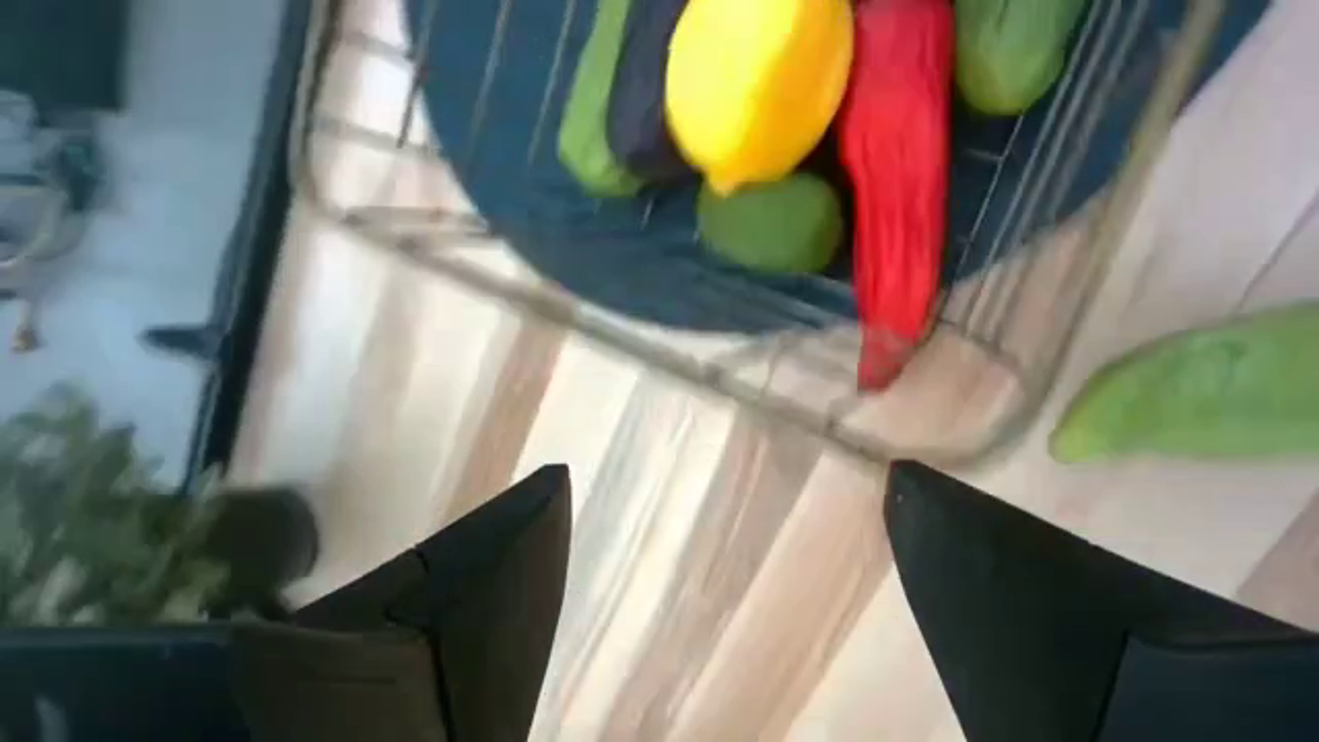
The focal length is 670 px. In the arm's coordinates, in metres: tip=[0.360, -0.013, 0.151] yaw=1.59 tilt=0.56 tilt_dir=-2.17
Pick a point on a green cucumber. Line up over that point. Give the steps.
Green cucumber: pixel (1216, 382)
Going straight down, the gripper lands at: (890, 415)
Gap right in the image ≈ 0.090 m
Gap up in the image ≈ 0.015 m
Image right, in the arm's axes = (cos(yaw), sin(yaw)) = (cos(1.59), sin(1.59)) = (-0.019, 1.000)
Image up, in the arm's axes = (-sin(yaw), cos(yaw)) = (-1.000, -0.019)
Move = gap right * image right + gap up * image up = 0.090 * (-0.019, 1.000) + 0.015 * (-1.000, -0.019) = (-0.017, 0.090) m
New position = tip + move = (0.360, -0.013) + (-0.017, 0.090) = (0.343, 0.077) m
Distance to move = sqrt((-0.017)^2 + 0.090^2) = 0.092 m
Lined up before the move (within 0.02 m)? 0.092 >= 0.02, so no
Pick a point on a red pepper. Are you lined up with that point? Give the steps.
Red pepper: pixel (899, 157)
Going straight down, the gripper lands at: (890, 415)
Gap right in the image ≈ 0.010 m
Gap up in the image ≈ 0.084 m
Image right, in the arm's axes = (cos(yaw), sin(yaw)) = (cos(1.59), sin(1.59)) = (-0.019, 1.000)
Image up, in the arm's axes = (-sin(yaw), cos(yaw)) = (-1.000, -0.019)
Move = gap right * image right + gap up * image up = 0.010 * (-0.019, 1.000) + 0.084 * (-1.000, -0.019) = (-0.084, 0.008) m
New position = tip + move = (0.360, -0.013) + (-0.084, 0.008) = (0.276, -0.005) m
Distance to move = sqrt((-0.084)^2 + 0.008^2) = 0.084 m
Lined up (within 0.02 m)? 0.084 >= 0.02, so no
